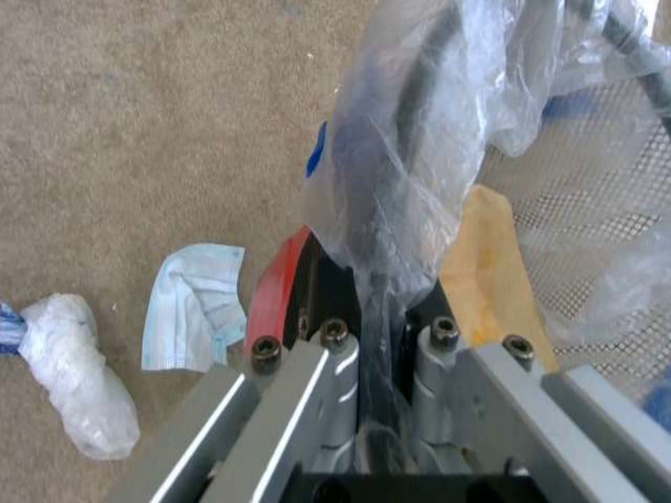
**Verify: the surface at <500, 24> has smaller depth from the camera than the surface at <647, 220>. Return a boolean.**
True

**Verify: the surface at <633, 202> has smaller depth from the camera than the surface at <23, 276>. Return a boolean.**
True

**Verify: the surface at <154, 266> has smaller depth from the camera than the surface at <600, 302>. Return a boolean.**
False

**How far from the camera would you say the surface at <129, 358> is (inches)? A rough figure will do. Tell me briefly.**
I'd estimate 14 inches.

